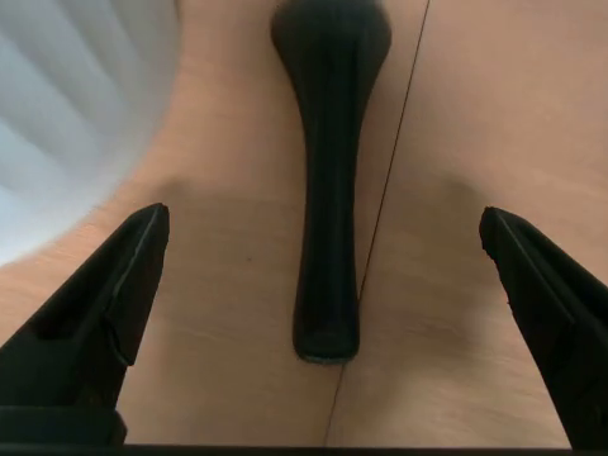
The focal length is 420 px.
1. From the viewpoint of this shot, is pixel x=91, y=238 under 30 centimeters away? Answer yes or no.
yes
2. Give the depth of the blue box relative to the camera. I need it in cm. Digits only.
no blue box in this image
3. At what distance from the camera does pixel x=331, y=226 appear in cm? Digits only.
15.5
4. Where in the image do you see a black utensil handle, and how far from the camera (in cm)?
x=324, y=190, 15.7 centimeters
